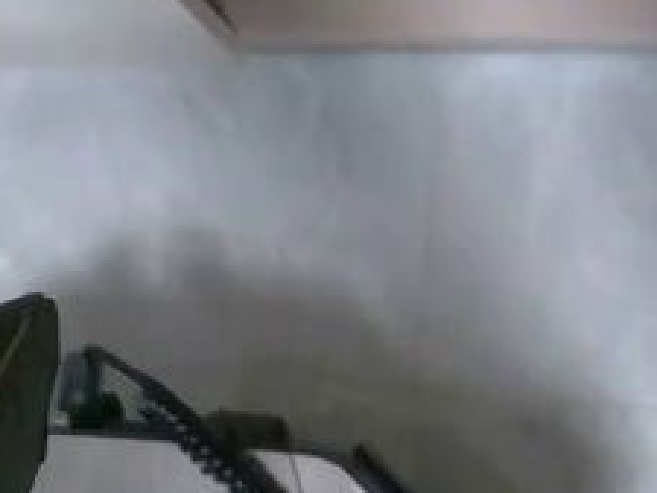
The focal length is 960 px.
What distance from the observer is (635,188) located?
2.277ft

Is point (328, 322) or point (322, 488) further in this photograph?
point (328, 322)

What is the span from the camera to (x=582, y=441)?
685 millimetres

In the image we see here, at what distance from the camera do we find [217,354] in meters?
0.768

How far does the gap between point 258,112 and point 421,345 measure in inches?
8.83

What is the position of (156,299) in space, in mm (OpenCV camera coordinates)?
(-140, 44, 784)

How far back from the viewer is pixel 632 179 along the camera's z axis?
69.5 centimetres

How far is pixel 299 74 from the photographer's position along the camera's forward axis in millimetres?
764

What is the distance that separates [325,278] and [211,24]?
21.7 cm

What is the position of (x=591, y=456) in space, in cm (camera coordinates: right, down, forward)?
(19.3, 15.4, 68.2)

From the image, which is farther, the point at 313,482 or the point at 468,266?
the point at 468,266

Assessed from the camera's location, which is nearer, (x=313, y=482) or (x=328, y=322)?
(x=313, y=482)

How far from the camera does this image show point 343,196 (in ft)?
2.455

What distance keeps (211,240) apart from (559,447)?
31.6cm

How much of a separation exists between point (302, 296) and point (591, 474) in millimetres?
258

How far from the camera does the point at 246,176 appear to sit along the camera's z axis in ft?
2.521

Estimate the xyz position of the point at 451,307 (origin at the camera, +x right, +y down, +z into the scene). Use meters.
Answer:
(0.093, 0.047, 0.721)

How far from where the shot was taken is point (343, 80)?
0.756m

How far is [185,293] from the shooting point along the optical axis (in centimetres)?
77.8

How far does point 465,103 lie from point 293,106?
134 mm

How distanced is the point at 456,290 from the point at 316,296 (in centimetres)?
11.0
